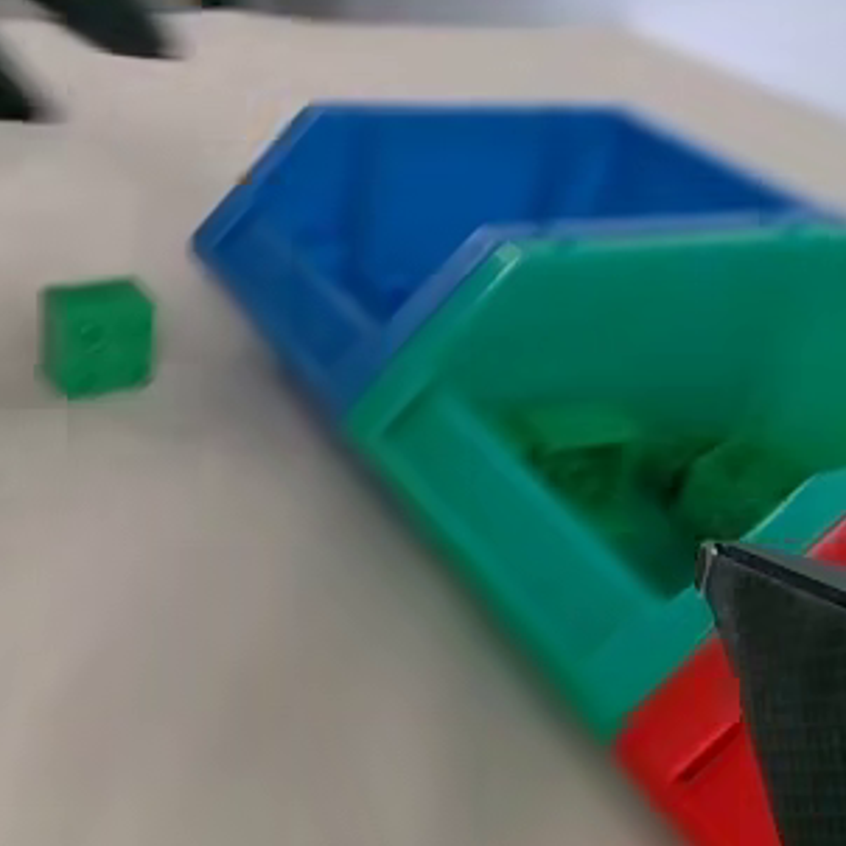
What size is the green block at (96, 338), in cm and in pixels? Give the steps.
Actual size ≈ 3.4 cm
Edges: (96, 284), (96, 393)
Size in the image = 393 - 284 = 109 px
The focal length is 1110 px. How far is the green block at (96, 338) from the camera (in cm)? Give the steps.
Distance from the camera = focal length · actual size / size in the image = 1110 · 3.4 / 109 = 34.6 cm
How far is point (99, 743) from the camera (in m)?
0.239
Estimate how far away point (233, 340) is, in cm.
39.4
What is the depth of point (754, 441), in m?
0.337
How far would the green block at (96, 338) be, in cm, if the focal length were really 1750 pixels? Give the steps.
Distance from the camera = focal length · actual size / size in the image = 1750 · 3.4 / 109 = 54.6 cm
